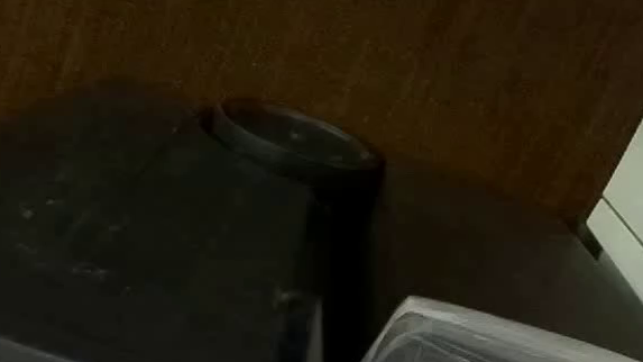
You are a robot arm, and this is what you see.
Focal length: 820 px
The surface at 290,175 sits 110.4 cm from the camera.
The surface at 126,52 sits 128.4 cm from the camera.
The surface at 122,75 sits 129.5 cm from the camera.
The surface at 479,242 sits 99.7 cm from the camera.
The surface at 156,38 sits 127.4 cm from the camera.
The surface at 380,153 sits 122.6 cm from the camera.
